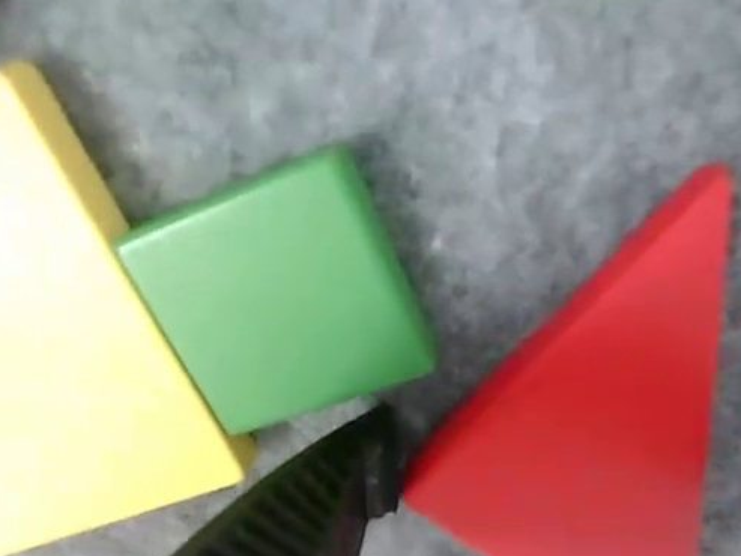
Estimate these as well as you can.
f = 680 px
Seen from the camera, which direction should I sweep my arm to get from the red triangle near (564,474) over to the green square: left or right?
left
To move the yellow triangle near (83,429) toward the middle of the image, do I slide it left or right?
right
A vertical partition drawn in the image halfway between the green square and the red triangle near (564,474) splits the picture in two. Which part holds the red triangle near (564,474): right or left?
right
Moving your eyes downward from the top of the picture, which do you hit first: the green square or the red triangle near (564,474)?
the green square
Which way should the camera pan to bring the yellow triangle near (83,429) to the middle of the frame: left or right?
left
